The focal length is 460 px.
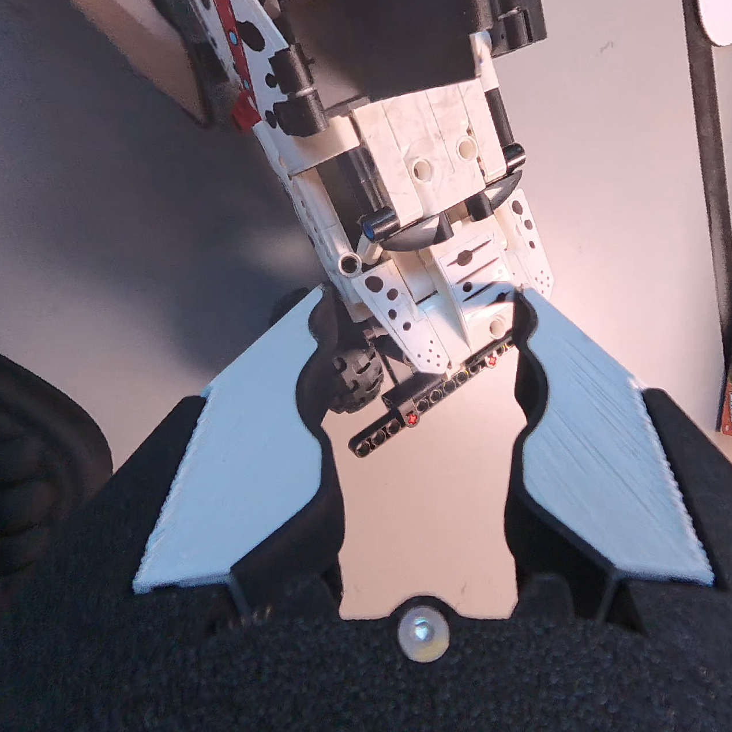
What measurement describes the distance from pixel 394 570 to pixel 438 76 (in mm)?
250

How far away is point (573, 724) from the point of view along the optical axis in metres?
0.045

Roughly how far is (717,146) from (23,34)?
42.2 cm

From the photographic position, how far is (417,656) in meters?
0.053

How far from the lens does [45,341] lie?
191mm

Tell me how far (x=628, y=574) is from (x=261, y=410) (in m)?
0.066

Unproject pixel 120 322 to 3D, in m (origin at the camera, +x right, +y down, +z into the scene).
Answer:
(-0.094, -0.019, 0.198)

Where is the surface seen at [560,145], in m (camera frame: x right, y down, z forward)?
(0.120, -0.136, 0.262)

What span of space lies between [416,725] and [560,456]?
0.044 metres

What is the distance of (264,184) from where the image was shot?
20.7 cm

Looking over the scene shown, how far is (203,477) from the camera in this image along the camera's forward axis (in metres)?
0.080

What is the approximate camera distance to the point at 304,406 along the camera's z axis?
9.4cm

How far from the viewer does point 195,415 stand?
92 millimetres

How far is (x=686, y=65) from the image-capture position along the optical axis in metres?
0.291

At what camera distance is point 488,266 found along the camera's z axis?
14.0 centimetres

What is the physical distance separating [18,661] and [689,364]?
422 millimetres

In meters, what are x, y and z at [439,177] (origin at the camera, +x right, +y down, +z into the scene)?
(0.021, -0.053, 0.124)
